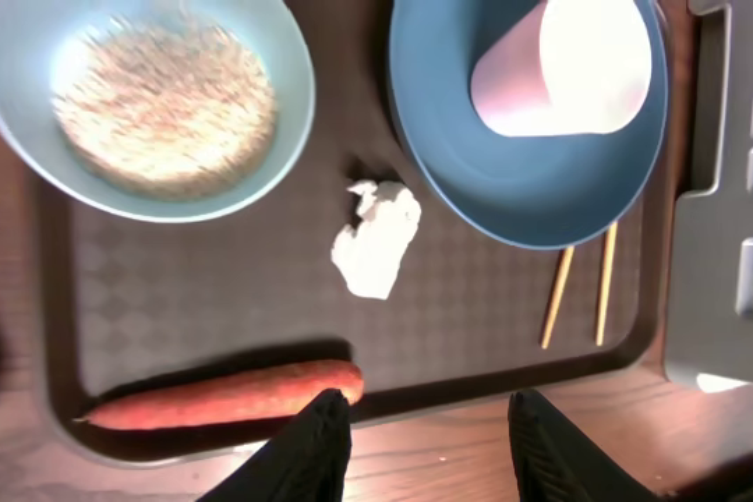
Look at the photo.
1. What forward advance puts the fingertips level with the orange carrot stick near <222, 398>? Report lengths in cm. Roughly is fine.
10 centimeters.
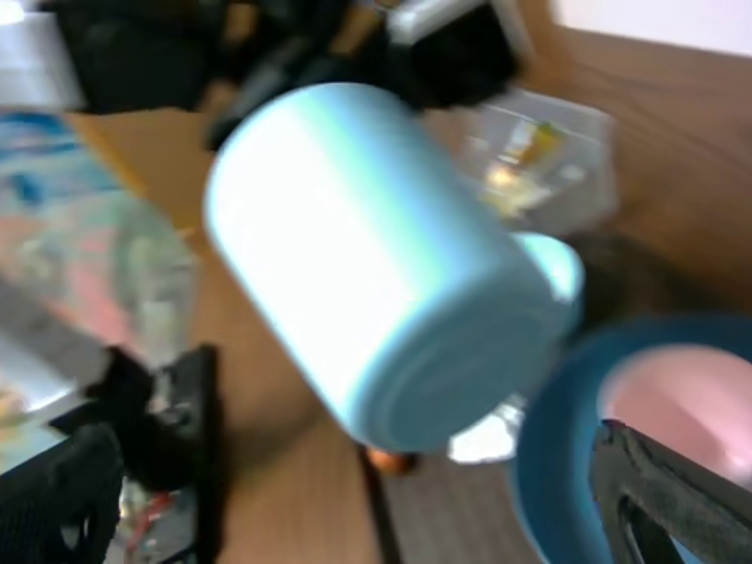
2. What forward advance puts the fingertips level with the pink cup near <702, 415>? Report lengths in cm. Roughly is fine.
12 centimeters.
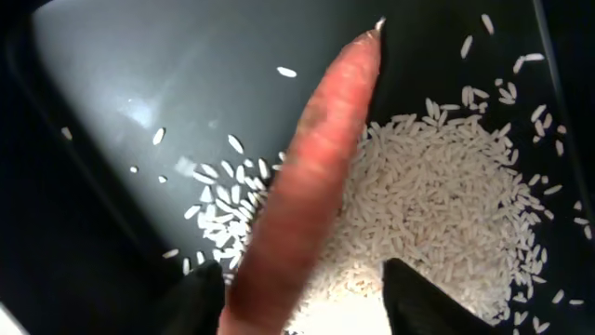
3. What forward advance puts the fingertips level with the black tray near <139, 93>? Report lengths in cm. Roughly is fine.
3 centimeters.
